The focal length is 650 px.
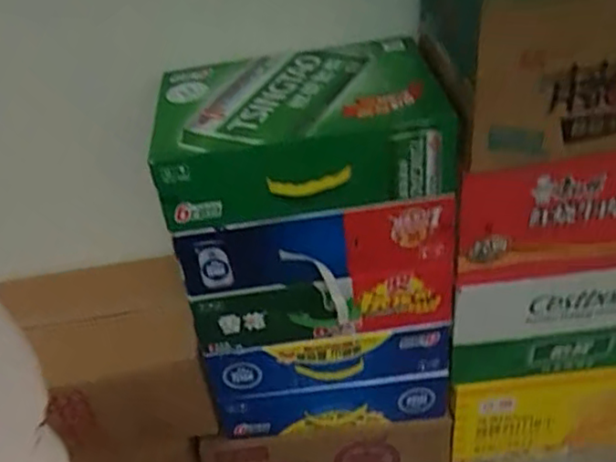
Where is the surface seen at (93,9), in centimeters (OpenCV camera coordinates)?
(-22.0, -22.8, 65.6)

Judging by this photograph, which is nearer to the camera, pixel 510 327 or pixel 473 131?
pixel 473 131

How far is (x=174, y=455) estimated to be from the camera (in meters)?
1.190

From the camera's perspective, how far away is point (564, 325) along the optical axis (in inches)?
43.40

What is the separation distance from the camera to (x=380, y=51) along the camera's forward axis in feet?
3.304

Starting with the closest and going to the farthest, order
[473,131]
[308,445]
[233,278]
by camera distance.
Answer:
[473,131] < [233,278] < [308,445]

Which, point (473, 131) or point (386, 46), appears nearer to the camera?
point (473, 131)

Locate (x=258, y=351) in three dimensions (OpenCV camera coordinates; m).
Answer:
(-0.080, 0.194, 1.042)

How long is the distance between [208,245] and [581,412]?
2.627ft

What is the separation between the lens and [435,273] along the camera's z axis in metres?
1.014

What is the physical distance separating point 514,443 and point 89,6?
1080 millimetres

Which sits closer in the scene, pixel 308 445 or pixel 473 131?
pixel 473 131

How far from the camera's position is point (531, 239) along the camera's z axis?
100.6 cm

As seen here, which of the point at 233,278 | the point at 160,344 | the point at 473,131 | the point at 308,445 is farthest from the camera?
the point at 308,445

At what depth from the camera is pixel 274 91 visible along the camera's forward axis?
93.0cm

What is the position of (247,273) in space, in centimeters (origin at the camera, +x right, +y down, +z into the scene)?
(-8.8, 6.2, 94.5)

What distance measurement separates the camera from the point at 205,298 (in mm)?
973

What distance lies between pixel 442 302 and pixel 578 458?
50.0 centimetres

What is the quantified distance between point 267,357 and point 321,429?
8.68 inches

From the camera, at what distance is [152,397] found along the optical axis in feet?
3.672

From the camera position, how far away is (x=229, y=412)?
3.701 feet

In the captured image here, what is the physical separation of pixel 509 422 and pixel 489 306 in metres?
0.313

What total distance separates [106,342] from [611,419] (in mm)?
953
